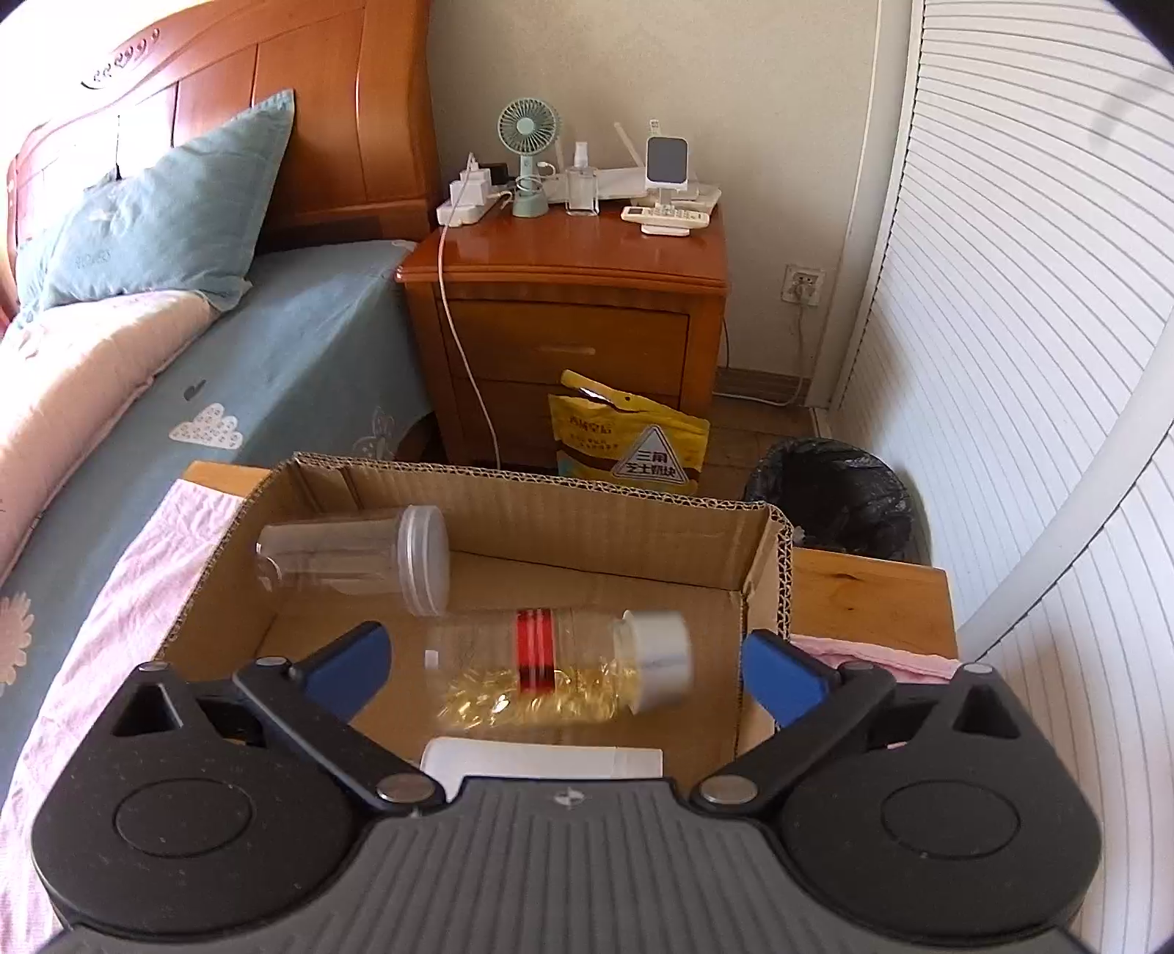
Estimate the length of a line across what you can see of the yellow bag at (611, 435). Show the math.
True span ≈ 24.8 cm
Edge pixels: (549, 418), (704, 462)
Apparent span = √((704 - 549)² + (462 - 418)²) = 161 px
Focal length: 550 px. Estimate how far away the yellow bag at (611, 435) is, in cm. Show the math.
Distance from the camera = focal length × true span / apparent span = 550 × 24.8 / 161 = 84.7 cm
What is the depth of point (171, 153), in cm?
66.2
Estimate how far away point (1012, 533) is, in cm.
44.9
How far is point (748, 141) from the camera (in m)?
0.814
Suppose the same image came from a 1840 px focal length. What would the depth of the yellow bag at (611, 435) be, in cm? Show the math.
Distance from the camera = focal length × true span / apparent span = 1840 × 24.8 / 161 = 283.4 cm
